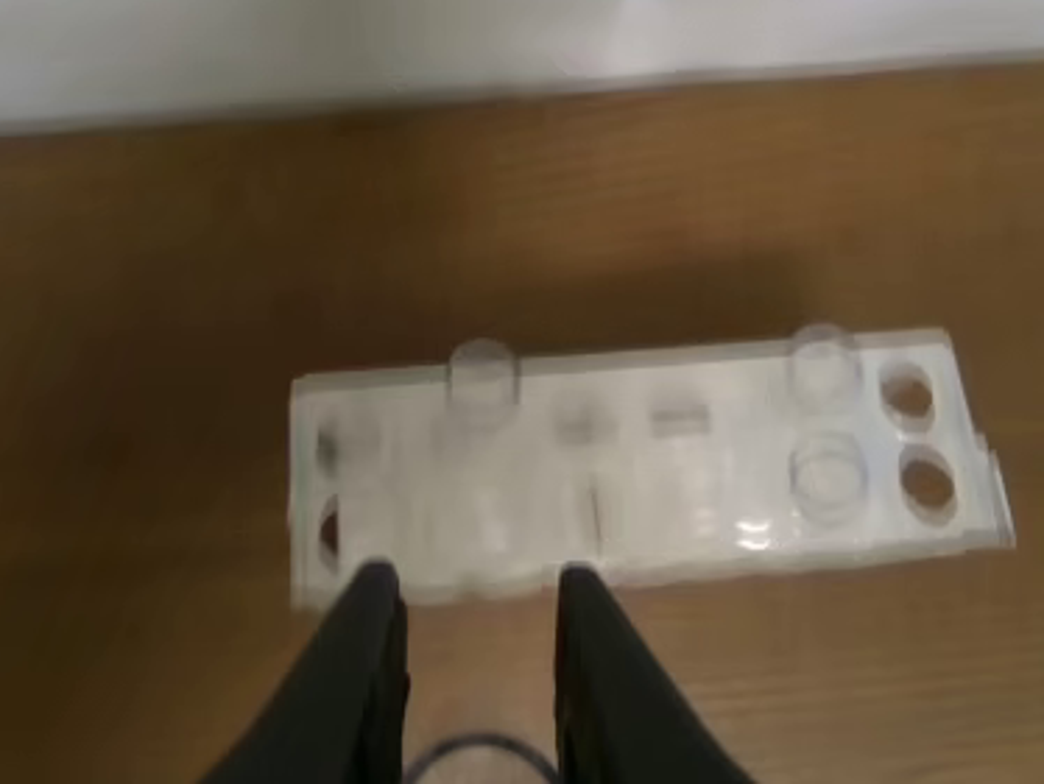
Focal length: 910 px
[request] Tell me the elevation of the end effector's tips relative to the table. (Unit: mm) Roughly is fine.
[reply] The fingertips are 220 millimetres off the table.
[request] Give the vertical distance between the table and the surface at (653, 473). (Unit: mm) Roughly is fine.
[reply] The surface at (653, 473) is 90 millimetres above the table.
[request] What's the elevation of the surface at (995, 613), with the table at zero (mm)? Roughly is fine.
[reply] The surface at (995, 613) is 0 millimetres above the table.
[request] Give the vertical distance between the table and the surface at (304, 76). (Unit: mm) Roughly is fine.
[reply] Measured up from the table, the surface at (304, 76) is at 16 millimetres.
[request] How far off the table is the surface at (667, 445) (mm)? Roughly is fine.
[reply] Relative to the table, the height of the surface at (667, 445) is 91 millimetres.
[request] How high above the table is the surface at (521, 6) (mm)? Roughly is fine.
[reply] The surface at (521, 6) is 49 millimetres above the table.
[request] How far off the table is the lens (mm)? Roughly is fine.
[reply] The lens's height over the table is 323 millimetres.
